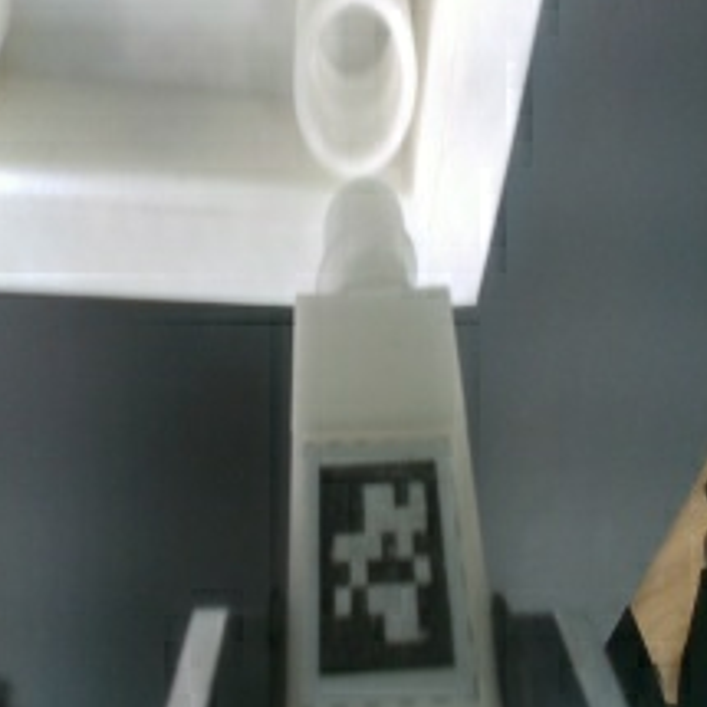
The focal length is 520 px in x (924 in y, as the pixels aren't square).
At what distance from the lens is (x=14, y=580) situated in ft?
0.946

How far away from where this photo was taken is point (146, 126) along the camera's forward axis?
155mm

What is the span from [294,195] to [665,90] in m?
0.131

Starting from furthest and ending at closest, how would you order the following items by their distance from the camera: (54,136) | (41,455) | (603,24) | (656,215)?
(41,455), (656,215), (603,24), (54,136)

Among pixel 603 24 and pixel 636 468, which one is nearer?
pixel 603 24

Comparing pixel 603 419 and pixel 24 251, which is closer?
pixel 24 251

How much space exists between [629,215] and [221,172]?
0.510ft

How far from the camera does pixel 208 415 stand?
24.0 centimetres

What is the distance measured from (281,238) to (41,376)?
127mm

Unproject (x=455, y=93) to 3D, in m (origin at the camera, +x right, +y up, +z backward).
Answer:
(0.029, 0.041, -0.146)

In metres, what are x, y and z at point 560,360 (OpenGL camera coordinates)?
(0.094, -0.002, -0.237)

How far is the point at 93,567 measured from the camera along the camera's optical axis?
0.942ft

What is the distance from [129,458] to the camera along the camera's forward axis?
0.817 ft

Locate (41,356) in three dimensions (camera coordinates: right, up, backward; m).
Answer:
(-0.130, -0.001, -0.217)

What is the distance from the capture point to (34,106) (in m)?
0.154

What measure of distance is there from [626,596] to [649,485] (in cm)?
7.4

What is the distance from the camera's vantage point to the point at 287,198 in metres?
0.159

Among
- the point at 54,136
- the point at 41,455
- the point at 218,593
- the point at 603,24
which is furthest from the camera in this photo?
the point at 218,593

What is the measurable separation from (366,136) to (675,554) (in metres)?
1.562

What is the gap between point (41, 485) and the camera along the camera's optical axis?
9.98 inches

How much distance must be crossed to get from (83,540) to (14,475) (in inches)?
1.59

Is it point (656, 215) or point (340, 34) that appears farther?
point (656, 215)

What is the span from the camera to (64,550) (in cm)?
27.9
